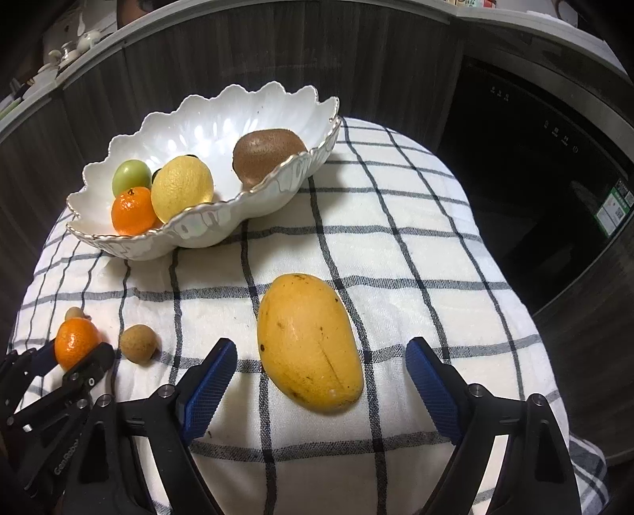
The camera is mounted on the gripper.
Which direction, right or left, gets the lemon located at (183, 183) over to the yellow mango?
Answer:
Right
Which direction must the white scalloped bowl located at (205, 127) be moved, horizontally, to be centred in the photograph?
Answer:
Right
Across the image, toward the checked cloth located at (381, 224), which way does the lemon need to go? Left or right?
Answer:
Right
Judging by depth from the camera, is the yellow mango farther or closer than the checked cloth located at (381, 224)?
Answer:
Closer
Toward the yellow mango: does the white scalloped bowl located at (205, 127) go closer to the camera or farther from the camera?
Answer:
Closer
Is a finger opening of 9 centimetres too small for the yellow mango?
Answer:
No
